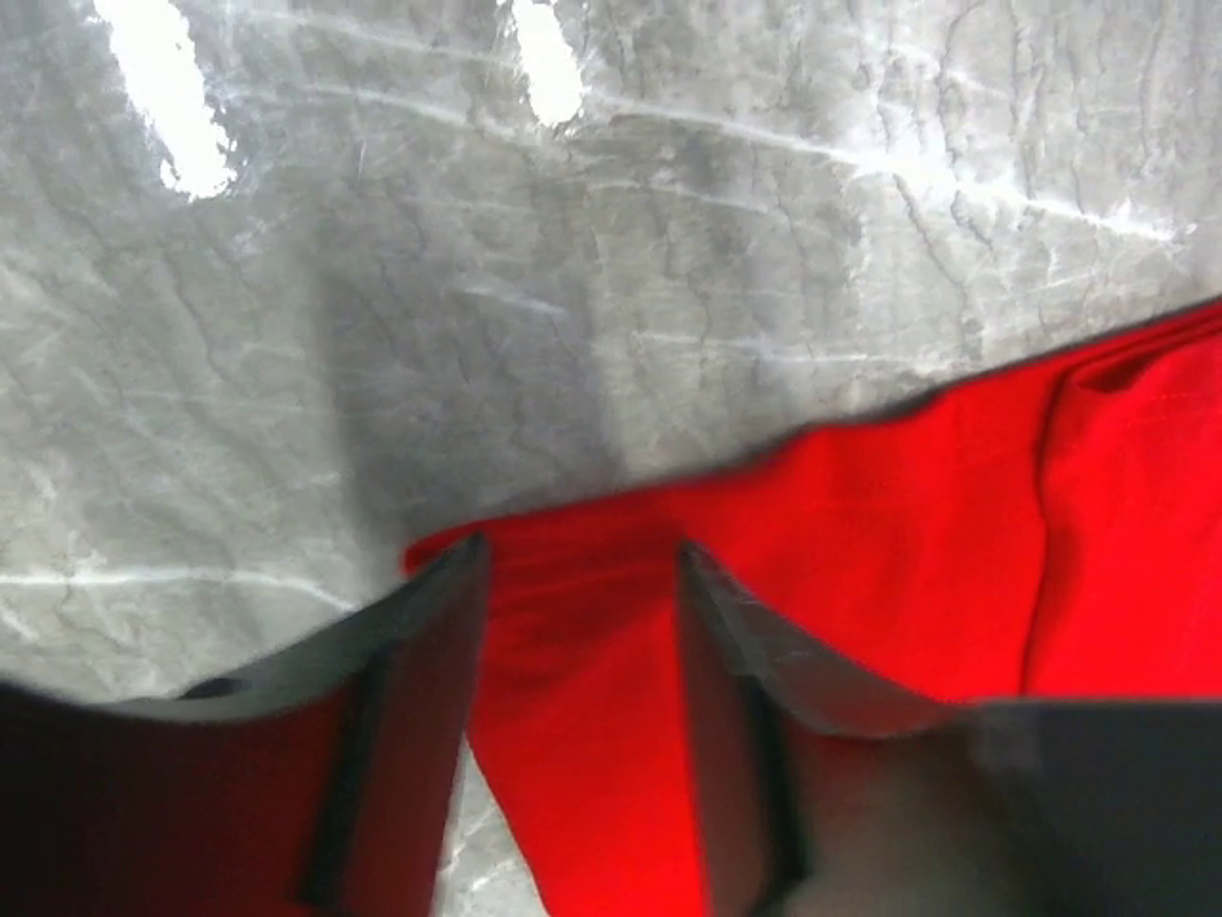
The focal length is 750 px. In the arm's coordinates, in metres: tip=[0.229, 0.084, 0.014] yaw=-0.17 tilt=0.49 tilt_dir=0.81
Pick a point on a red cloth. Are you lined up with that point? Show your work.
Red cloth: pixel (1016, 535)
Spot straight below the gripper: (572, 537)
Offset right in the image ~ 0.112 m
Offset up in the image ~ -0.016 m
Image right, in the arm's axes = (cos(yaw), sin(yaw)) = (cos(-0.17), sin(-0.17)) = (0.986, -0.169)
Image up, in the arm's axes = (-sin(yaw), cos(yaw)) = (0.169, 0.986)
Move = offset right * image right + offset up * image up = 0.112 * (0.986, -0.169) + (-0.016) * (0.169, 0.986) = (0.108, -0.035) m
Target = tip + move = (0.229, 0.084) + (0.108, -0.035) = (0.337, 0.049) m
Distance to move = sqrt(0.108**2 + (-0.035)**2) = 0.114 m
Lined up (within 0.02 m)? 0.114 >= 0.02, so no
